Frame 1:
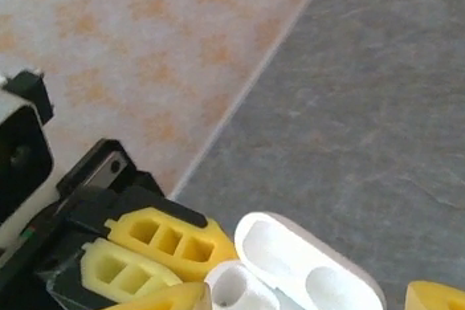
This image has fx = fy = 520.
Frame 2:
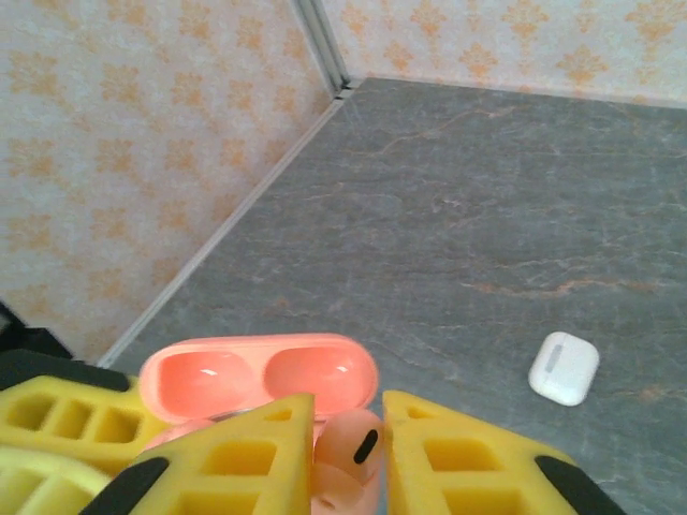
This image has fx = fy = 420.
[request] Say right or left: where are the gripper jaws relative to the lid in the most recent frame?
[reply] right
